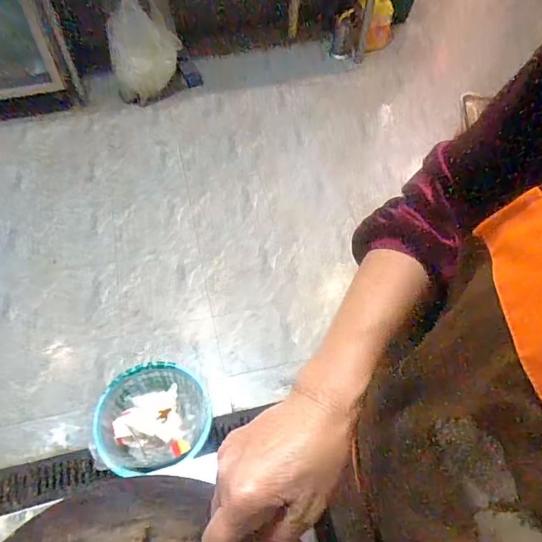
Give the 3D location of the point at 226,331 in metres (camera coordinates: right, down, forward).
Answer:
(-0.141, 0.189, 1.352)

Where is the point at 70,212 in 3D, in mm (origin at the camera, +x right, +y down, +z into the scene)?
(-732, -215, 1547)

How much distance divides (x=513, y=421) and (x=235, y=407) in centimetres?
106.7

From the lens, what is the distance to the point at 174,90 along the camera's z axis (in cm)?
190.2

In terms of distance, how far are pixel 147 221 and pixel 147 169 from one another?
0.197 metres

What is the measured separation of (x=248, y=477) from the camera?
0.257m

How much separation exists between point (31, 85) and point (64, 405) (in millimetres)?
1366

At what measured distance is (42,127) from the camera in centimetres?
162.2

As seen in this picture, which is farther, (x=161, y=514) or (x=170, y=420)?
(x=170, y=420)

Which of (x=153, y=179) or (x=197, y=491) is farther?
(x=153, y=179)

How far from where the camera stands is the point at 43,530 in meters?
0.394

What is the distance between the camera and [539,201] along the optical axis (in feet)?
0.687

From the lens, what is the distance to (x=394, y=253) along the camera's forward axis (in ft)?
1.114

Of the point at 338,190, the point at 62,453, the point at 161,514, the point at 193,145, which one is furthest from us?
the point at 338,190

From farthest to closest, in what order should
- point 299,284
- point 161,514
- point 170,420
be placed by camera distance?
point 299,284 > point 170,420 > point 161,514

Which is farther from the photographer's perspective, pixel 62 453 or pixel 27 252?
pixel 27 252

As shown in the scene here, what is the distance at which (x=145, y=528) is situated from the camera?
400 mm

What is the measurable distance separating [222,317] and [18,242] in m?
0.786

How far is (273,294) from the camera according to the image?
1393 mm

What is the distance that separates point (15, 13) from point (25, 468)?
4.703 feet

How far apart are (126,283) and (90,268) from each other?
14.9cm

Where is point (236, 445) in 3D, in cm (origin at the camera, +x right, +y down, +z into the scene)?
(-2.2, 11.2, 27.8)

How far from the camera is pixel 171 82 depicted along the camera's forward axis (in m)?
1.876
